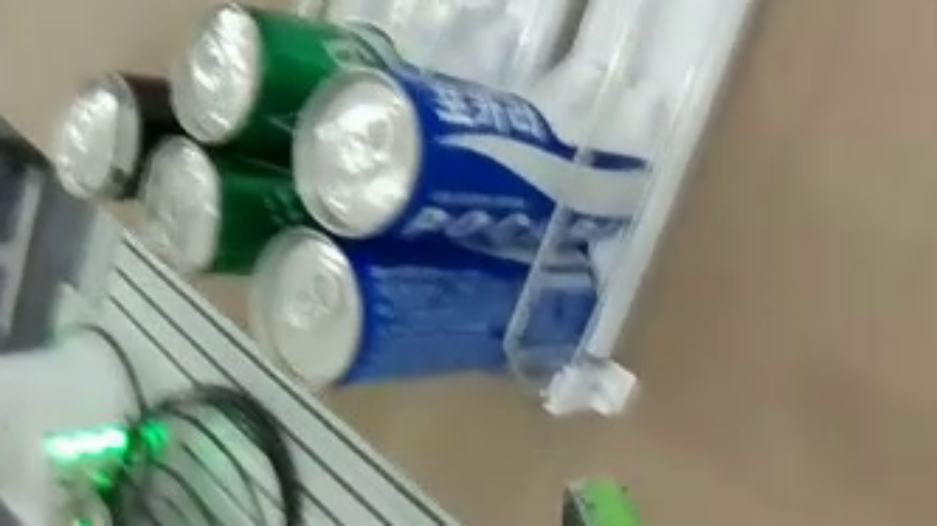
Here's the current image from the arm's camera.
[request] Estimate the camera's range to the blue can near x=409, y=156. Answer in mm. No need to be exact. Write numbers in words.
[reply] Two hundred ninety-six millimetres
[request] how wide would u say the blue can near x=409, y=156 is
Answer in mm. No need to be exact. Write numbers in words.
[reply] Fifty-four millimetres
